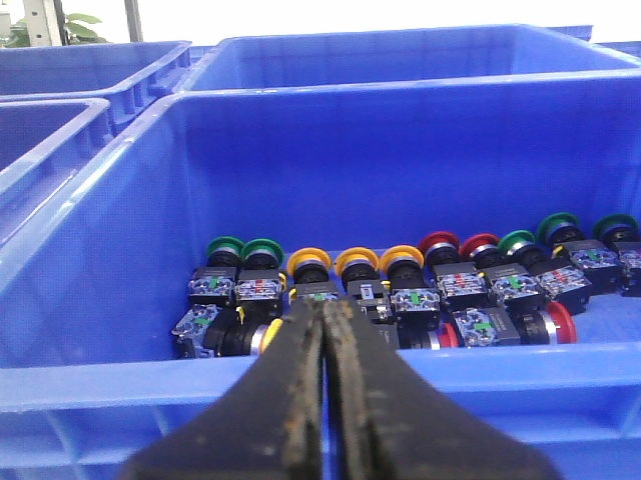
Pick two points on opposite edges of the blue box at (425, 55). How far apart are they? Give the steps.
Actual size ≈ 40.9 cm
Endpoints: (200, 63), (597, 49)
Size in pixels = √((597 - 200)² + (63 - 49)²) = 397 px
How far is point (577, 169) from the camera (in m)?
0.437
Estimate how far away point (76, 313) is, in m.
0.225
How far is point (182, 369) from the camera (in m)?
0.146
